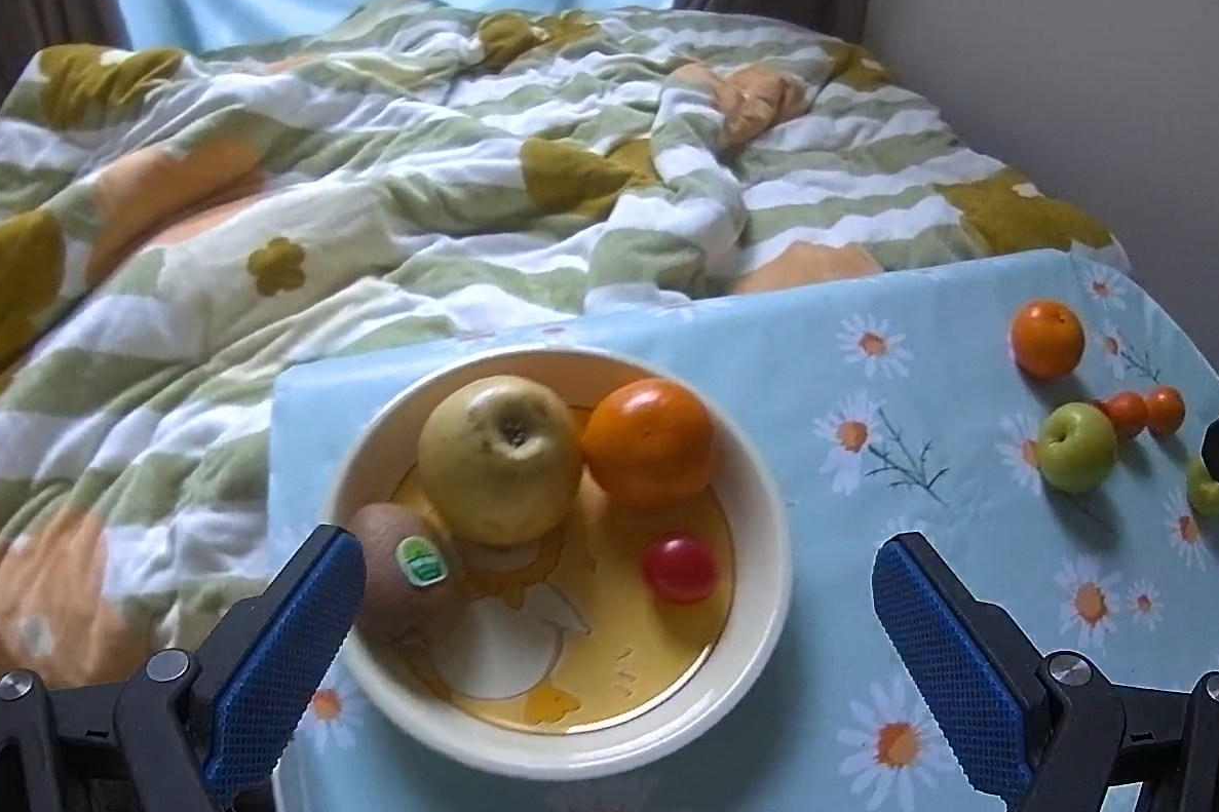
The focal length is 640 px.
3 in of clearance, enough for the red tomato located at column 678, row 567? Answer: yes
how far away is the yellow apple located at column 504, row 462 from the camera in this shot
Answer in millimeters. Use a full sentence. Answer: The yellow apple located at column 504, row 462 sits 236 mm from the camera.
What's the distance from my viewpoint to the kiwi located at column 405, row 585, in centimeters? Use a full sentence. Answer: From the viewpoint of this photo, the kiwi located at column 405, row 585 is 21.7 cm away.
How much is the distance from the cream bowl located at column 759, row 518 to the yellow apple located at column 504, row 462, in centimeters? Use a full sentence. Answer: Measured in 3D, the distance from the cream bowl located at column 759, row 518 to the yellow apple located at column 504, row 462 is 11.4 cm.
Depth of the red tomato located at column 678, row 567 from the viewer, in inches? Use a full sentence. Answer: The red tomato located at column 678, row 567 lies at roughly 9.8 in from the camera.
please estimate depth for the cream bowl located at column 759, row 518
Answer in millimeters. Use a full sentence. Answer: The cream bowl located at column 759, row 518 sits 269 mm from the camera.
